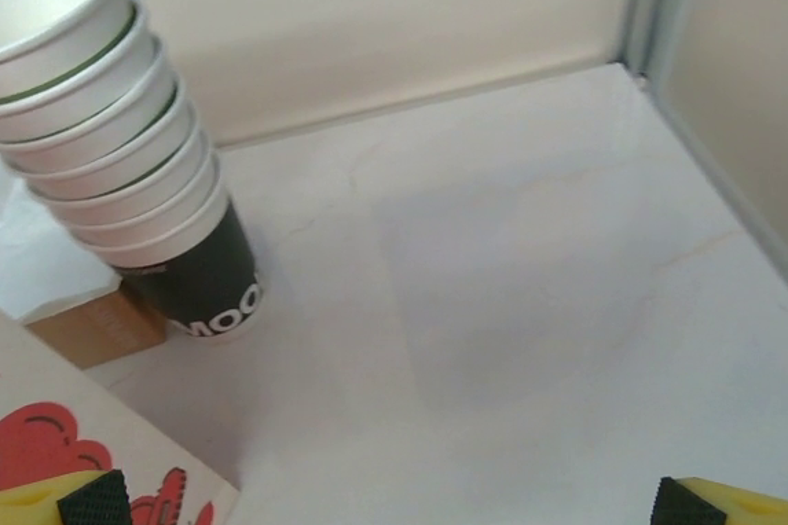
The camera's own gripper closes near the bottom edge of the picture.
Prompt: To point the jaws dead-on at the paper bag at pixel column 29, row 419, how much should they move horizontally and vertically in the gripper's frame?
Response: It's 0.113 metres left and 0.035 metres down.

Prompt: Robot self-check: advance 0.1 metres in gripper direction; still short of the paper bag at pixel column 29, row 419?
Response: No.

